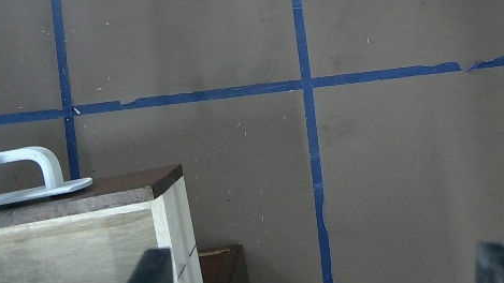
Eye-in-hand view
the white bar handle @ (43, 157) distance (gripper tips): 0.31 metres
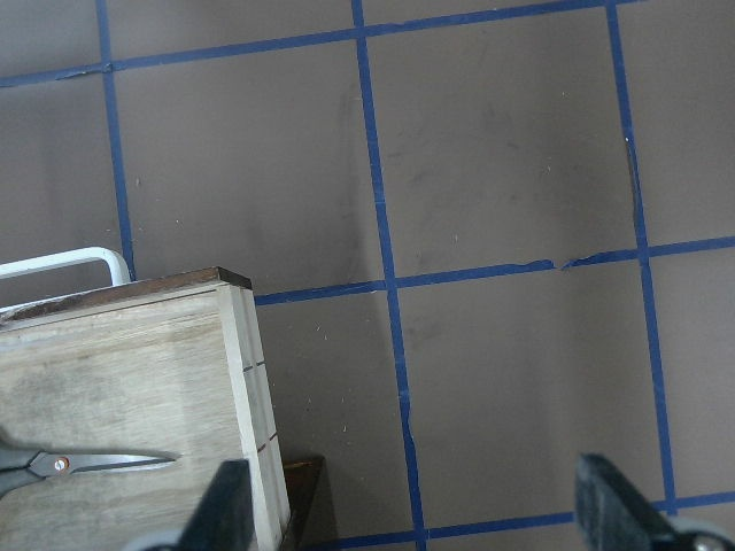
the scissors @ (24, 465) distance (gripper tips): 0.35 metres
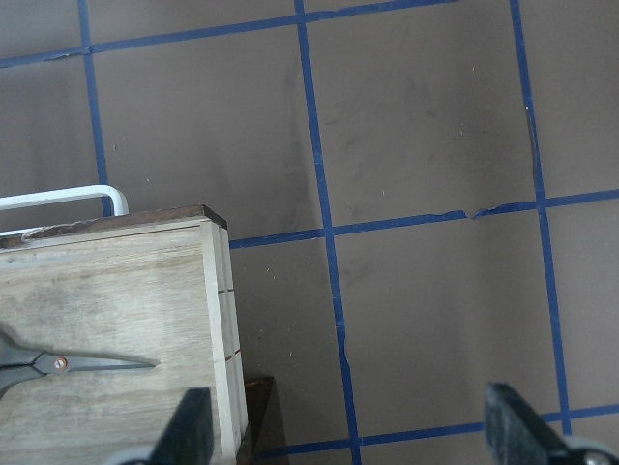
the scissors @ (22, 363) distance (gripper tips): 0.35 metres
